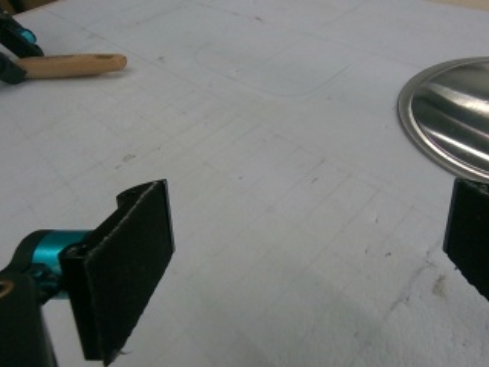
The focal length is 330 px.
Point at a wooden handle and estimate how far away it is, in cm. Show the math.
Location: (87, 64)
Edges: (25, 68), (126, 62)
Span in pixels = sqrt((126 - 25)^2 + (68 - 62)^2) = 101 px
Real span: about 9.8 cm
Depth = focal length * real span / span in pixels = 330 * 9.8 / 101 = 32.0 cm
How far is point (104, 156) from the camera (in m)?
0.233
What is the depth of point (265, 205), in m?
0.188
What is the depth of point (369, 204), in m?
0.181
